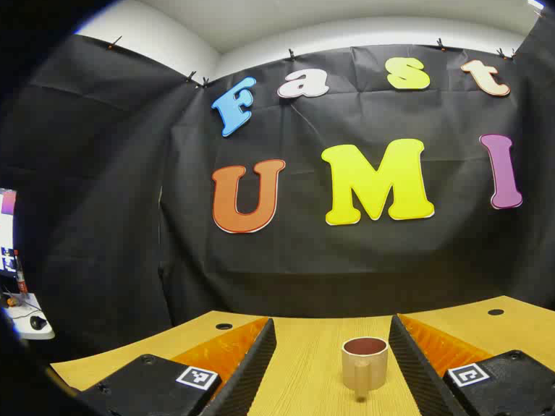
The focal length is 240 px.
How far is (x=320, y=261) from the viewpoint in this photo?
666 millimetres

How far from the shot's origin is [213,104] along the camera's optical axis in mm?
955

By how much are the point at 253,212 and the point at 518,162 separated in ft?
3.206

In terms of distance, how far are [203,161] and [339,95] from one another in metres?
0.600

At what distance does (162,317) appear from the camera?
0.730 metres

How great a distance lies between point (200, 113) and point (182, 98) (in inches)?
6.78

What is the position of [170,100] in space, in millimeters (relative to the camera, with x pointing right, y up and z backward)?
(-547, 575, -914)

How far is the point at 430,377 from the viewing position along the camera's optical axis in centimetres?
4.8

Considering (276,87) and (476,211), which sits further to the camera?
(276,87)

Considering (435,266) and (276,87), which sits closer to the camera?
(435,266)

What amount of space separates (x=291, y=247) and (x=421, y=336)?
0.627 metres

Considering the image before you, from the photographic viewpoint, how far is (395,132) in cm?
66.1

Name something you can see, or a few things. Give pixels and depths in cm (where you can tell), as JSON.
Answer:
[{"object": "tan cup", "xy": [365, 364], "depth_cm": 21.0}, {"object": "wooden desktop", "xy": [308, 401]}]

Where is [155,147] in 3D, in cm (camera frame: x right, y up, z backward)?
(-53.6, 29.1, -86.0)

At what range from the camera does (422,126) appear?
25.06 inches

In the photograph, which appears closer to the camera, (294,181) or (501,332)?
(501,332)

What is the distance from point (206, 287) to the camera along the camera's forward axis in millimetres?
782

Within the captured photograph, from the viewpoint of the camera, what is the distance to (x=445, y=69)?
2.135 feet
